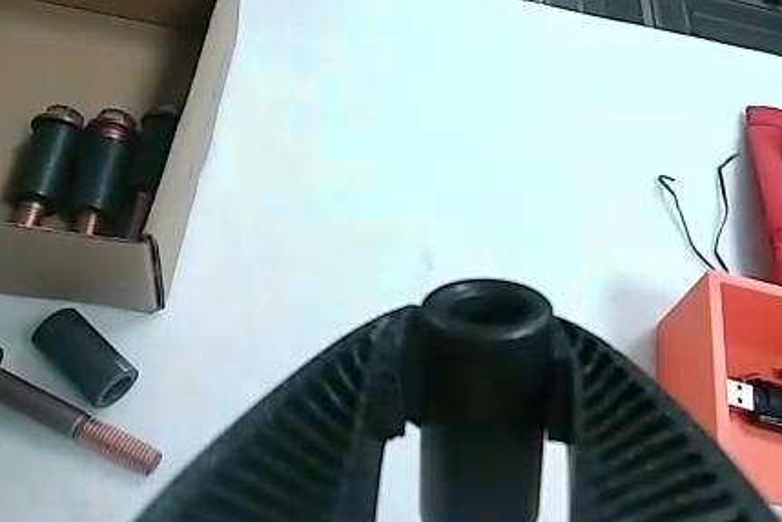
[request] Which one is more in the foreground, the loose sleeve at [88, 358] or the held sleeve at [482, 420]?
[reply] held sleeve
[request] The loose sleeve at [88, 358]: how long? Report lengths in centimetres. Just the number.
[reply] 3.7
[request] How much distance lies between the held sleeve at [482, 420] and the loose sleeve at [88, 358], point to point? Report lengths in centimetres. Just the number.
[reply] 20.8
